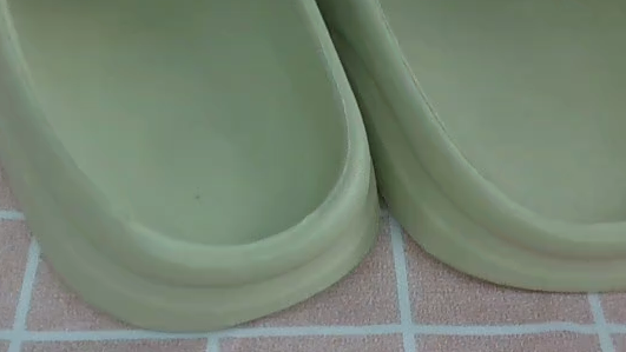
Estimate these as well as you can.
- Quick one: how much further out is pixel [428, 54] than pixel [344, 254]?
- 1.6in
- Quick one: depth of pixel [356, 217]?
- 10.5in
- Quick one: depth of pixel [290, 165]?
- 10.8in
